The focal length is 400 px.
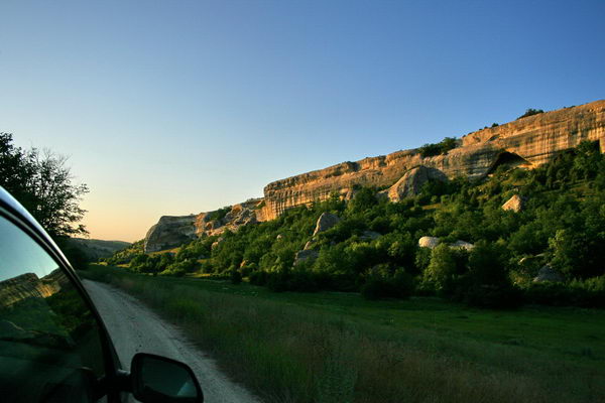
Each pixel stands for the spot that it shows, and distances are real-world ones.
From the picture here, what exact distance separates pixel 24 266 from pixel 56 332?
1.10 feet

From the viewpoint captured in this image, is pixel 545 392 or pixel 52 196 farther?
pixel 52 196

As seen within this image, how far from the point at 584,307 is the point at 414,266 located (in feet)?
84.4

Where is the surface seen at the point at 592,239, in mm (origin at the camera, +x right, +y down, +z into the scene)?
(31375, 4092, 43594)

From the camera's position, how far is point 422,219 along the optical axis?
75000 mm

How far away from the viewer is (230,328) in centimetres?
1032

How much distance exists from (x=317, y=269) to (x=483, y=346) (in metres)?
47.6

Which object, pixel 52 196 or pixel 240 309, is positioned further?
pixel 52 196

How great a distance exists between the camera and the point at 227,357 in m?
8.15

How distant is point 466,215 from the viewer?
66438 mm

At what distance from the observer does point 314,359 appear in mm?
7297

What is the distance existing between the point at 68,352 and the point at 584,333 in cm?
3100

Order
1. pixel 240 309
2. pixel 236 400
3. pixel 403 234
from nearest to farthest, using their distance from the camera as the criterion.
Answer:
pixel 236 400 → pixel 240 309 → pixel 403 234

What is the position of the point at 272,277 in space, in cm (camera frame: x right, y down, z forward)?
(-448, 1148, 6072)

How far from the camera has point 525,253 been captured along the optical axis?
4966 cm

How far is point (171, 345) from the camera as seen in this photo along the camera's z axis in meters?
9.52

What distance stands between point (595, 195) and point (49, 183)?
219 ft

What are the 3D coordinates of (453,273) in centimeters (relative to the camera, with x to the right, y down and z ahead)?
(1805, 863, 4822)

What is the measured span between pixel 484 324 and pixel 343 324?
20.1 m

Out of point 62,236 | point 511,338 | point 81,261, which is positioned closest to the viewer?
point 511,338

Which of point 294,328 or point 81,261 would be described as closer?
point 294,328

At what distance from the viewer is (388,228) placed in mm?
79438

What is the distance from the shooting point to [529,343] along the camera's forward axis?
864 inches
